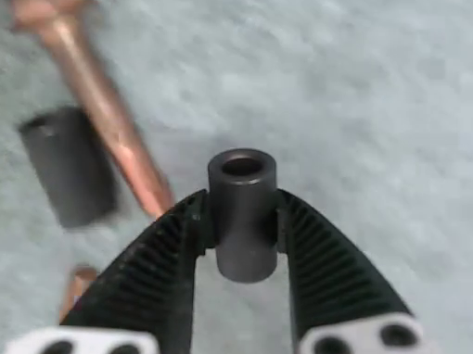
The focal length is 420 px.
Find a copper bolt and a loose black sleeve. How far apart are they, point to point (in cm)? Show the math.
Copper bolt: at (92, 92), depth ≈ 11.7 cm
Loose black sleeve: at (68, 169), depth ≈ 12.1 cm
Gap in the image plane ≈ 2.3 cm
Depth gap = 12.1 - 11.7 = 0.4 cm
Distance = sqrt(gap in the image plane^2 + depth gap^2) = sqrt(2.3^2 + 0.4^2) = 2.3 cm
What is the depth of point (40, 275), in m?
0.158
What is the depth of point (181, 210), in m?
0.115
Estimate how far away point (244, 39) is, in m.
0.122
